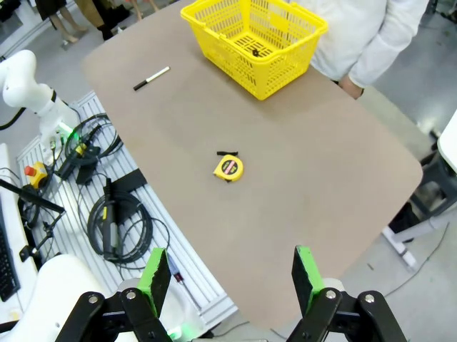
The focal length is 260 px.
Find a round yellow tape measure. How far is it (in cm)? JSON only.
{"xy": [229, 169], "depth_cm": 62.3}
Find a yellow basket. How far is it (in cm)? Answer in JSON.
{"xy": [260, 40], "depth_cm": 78.2}
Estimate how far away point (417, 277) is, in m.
1.202
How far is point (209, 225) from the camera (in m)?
0.602
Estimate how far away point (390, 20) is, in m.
0.522
